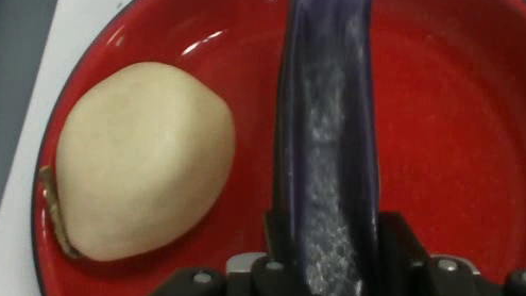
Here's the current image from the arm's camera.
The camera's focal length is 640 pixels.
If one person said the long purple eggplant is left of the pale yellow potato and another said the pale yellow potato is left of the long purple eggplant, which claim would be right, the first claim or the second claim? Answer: the second claim
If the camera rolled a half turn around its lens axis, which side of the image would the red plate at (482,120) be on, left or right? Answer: left
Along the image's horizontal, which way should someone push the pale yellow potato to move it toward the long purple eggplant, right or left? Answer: right
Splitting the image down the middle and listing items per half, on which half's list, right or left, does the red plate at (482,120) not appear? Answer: left
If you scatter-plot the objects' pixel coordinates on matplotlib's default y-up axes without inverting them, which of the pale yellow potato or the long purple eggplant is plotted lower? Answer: the long purple eggplant
